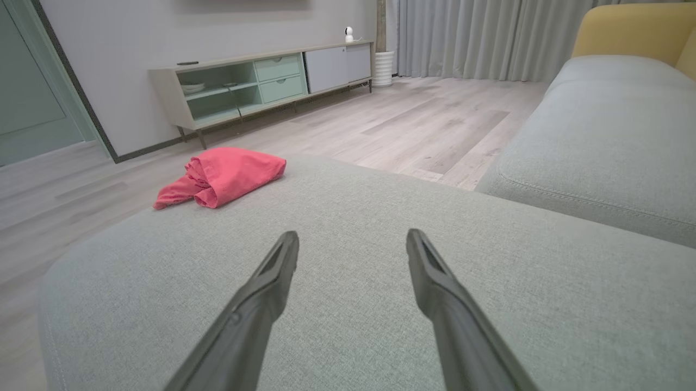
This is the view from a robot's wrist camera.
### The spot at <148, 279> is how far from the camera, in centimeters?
29.2cm

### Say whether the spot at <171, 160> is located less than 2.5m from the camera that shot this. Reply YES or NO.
YES

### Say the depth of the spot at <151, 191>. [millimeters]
1332mm

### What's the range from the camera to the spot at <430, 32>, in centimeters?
331.4cm

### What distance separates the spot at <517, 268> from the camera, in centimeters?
24.2cm

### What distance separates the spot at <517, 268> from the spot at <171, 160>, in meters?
1.983m

